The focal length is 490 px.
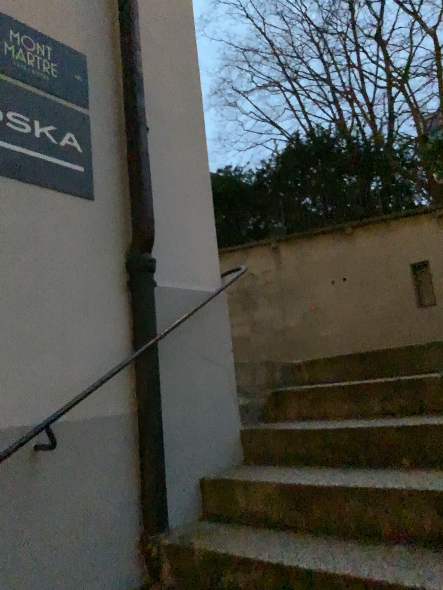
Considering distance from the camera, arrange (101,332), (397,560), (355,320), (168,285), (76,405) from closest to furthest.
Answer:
1. (397,560)
2. (76,405)
3. (101,332)
4. (168,285)
5. (355,320)

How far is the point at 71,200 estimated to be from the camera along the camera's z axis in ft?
6.68

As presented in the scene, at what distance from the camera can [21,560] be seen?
1610 mm

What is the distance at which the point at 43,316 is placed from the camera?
184cm

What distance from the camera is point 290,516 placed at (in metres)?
1.87

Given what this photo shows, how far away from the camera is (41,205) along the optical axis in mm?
1915

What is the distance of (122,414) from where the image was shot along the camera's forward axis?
6.72ft

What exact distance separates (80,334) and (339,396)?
1.37 metres

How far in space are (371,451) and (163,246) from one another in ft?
4.26

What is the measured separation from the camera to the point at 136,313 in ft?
7.17

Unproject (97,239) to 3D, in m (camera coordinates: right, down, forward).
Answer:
(-0.53, -0.21, 2.11)

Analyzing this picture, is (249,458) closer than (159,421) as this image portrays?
No

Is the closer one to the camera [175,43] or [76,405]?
[76,405]

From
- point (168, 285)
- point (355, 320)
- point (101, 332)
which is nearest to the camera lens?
point (101, 332)

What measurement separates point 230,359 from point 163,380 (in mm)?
491

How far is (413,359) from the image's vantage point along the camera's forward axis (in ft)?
8.19

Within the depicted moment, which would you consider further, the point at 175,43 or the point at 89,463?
the point at 175,43

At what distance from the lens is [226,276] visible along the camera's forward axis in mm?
2752

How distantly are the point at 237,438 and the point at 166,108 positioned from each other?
1.76 meters

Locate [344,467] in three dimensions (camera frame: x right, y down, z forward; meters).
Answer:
(0.51, 0.74, 2.05)

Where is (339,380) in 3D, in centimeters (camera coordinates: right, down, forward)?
(65, 50, 270)

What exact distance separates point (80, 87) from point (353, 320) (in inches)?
72.9

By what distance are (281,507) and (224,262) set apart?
1.40 meters
